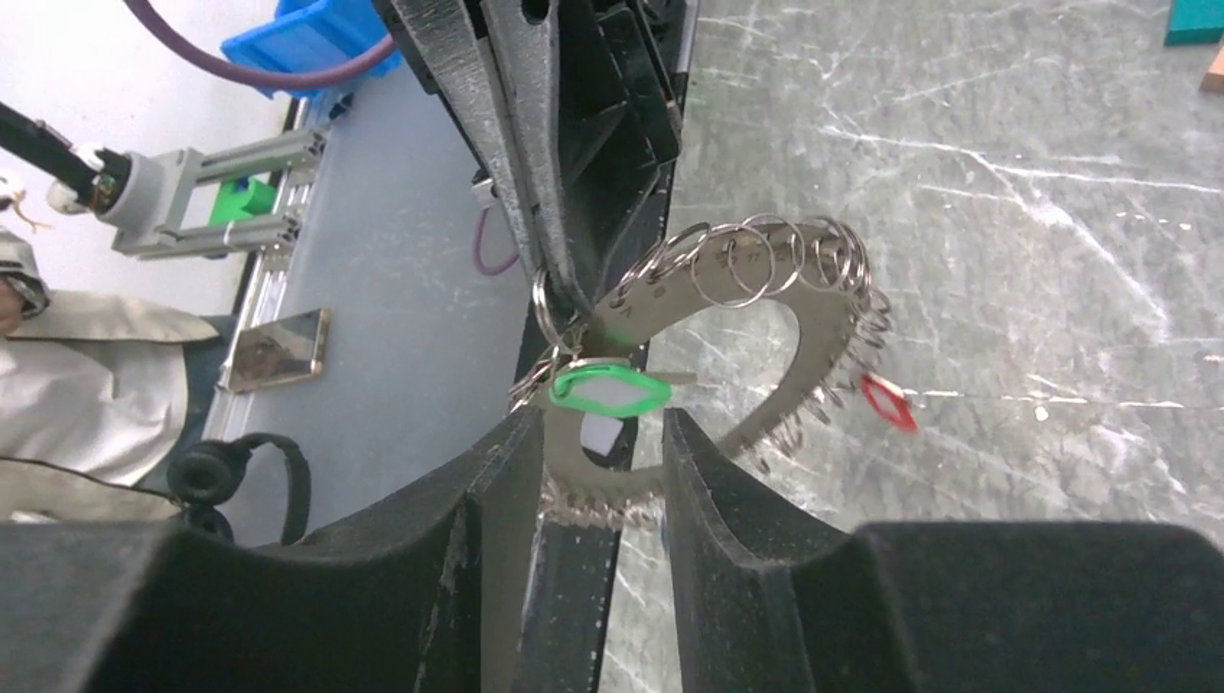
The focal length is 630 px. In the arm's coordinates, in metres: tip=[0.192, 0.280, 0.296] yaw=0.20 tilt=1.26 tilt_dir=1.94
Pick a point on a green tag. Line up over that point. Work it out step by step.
Green tag: at (601, 389)
Spot straight below the gripper: (833, 512)
Offset right in the picture ≈ -0.007 m
Offset up in the picture ≈ 0.013 m
Picture right, in the arm's axes = (cos(yaw), sin(yaw)) = (cos(0.20), sin(0.20)) = (0.980, 0.199)
Picture up, in the arm's axes = (-sin(yaw), cos(yaw)) = (-0.199, 0.980)
Move = offset right * picture right + offset up * picture up = -0.007 * (0.980, 0.199) + 0.013 * (-0.199, 0.980) = (-0.009, 0.011) m
Goal = tip + move = (0.192, 0.280) + (-0.009, 0.011) = (0.183, 0.291) m
Length of the move = sqrt((-0.009)^2 + 0.011^2) = 0.014 m
Lined up already (within 0.02 m)? 0.014 < 0.02, so yes
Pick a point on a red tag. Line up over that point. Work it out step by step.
Red tag: at (885, 397)
Spot straight below the gripper: (833, 512)
Offset right in the picture ≈ 0.039 m
Offset up in the picture ≈ 0.069 m
Picture right, in the arm's axes = (cos(yaw), sin(yaw)) = (cos(0.20), sin(0.20)) = (0.980, 0.199)
Picture up, in the arm's axes = (-sin(yaw), cos(yaw)) = (-0.199, 0.980)
Move = offset right * picture right + offset up * picture up = 0.039 * (0.980, 0.199) + 0.069 * (-0.199, 0.980) = (0.024, 0.075) m
Goal = tip + move = (0.192, 0.280) + (0.024, 0.075) = (0.216, 0.355) m
Length of the move = sqrt(0.024^2 + 0.075^2) = 0.079 m
Lined up already (within 0.02 m)? 0.079 >= 0.02, so no
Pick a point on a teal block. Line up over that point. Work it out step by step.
Teal block: at (1191, 32)
Spot straight below the gripper: (833, 512)
Offset right in the picture ≈ 0.233 m
Offset up in the picture ≈ 0.258 m
Picture right, in the arm's axes = (cos(yaw), sin(yaw)) = (cos(0.20), sin(0.20)) = (0.980, 0.199)
Picture up, in the arm's axes = (-sin(yaw), cos(yaw)) = (-0.199, 0.980)
Move = offset right * picture right + offset up * picture up = 0.233 * (0.980, 0.199) + 0.258 * (-0.199, 0.980) = (0.177, 0.299) m
Goal = tip + move = (0.192, 0.280) + (0.177, 0.299) = (0.369, 0.579) m
Length of the move = sqrt(0.177^2 + 0.299^2) = 0.347 m
Lined up already (within 0.02 m)? 0.347 >= 0.02, so no
